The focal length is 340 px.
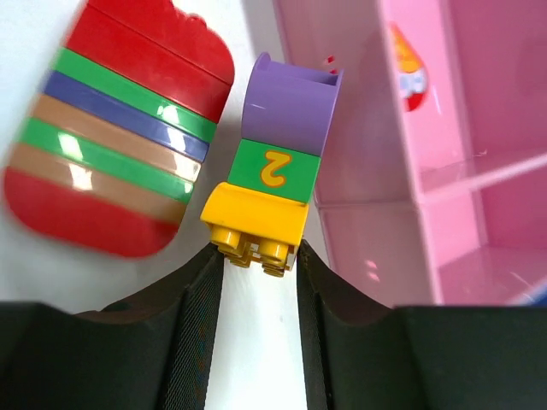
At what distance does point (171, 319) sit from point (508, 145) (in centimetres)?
28.1

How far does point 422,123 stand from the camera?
0.830 ft

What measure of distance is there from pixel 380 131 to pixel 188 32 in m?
0.094

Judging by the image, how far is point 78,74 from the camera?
12.2 cm

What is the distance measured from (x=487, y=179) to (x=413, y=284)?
0.072m

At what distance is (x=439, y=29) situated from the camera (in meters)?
0.264

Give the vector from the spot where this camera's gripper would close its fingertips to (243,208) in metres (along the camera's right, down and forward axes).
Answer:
(-0.004, -0.017, -0.038)

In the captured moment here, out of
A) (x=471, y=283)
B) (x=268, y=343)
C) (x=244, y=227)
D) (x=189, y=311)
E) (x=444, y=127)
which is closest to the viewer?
(x=189, y=311)

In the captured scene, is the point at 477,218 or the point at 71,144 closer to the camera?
the point at 71,144

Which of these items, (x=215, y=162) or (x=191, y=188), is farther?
(x=215, y=162)

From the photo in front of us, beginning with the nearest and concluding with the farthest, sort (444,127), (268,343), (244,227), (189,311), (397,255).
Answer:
1. (189,311)
2. (244,227)
3. (397,255)
4. (268,343)
5. (444,127)

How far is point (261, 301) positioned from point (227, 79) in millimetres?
119

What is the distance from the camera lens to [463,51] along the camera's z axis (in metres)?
0.266

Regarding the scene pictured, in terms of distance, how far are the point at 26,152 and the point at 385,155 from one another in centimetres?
14.2

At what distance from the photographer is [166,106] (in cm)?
13.7

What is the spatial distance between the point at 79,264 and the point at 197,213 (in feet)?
0.192

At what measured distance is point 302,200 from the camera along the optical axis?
0.393 ft

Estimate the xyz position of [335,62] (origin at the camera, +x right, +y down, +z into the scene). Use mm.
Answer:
(31, -74, 167)

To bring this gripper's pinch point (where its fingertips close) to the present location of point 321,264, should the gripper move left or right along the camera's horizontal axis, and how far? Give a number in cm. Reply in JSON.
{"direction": "right", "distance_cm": 2.2}

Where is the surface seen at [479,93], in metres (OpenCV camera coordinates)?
(0.163, -0.093, 0.263)

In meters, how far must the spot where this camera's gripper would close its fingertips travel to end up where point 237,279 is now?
0.043

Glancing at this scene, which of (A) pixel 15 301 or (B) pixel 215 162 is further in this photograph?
(B) pixel 215 162

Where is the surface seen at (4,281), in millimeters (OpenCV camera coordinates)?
(-111, 29, 136)

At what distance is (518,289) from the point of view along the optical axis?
19.9 centimetres

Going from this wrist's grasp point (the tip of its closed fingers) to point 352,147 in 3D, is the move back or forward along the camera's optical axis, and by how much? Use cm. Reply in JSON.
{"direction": "forward", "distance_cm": 2.2}

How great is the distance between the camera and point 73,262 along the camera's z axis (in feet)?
0.484

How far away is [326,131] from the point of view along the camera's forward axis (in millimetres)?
120
